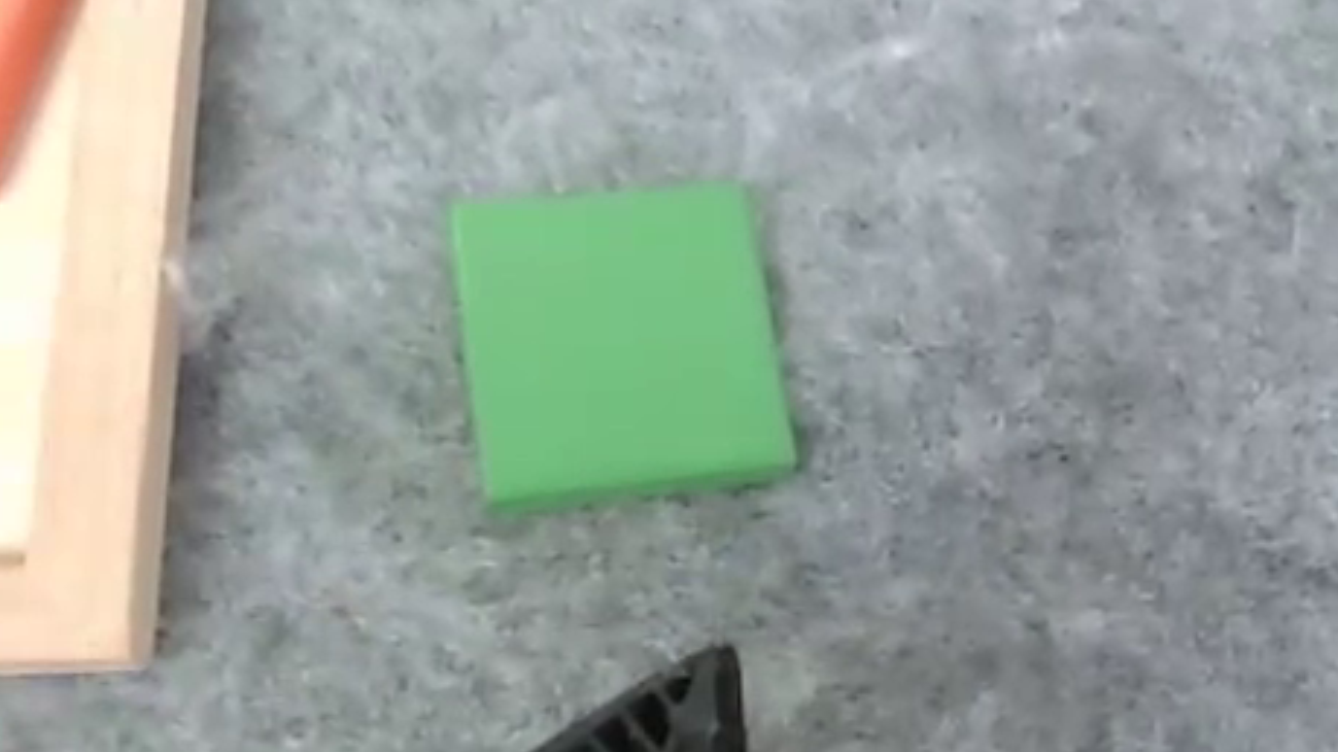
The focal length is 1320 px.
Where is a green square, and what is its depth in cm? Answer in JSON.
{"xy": [619, 348], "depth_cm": 15.3}
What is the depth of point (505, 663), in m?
0.150
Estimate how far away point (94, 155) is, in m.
0.149
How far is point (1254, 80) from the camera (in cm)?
18.9
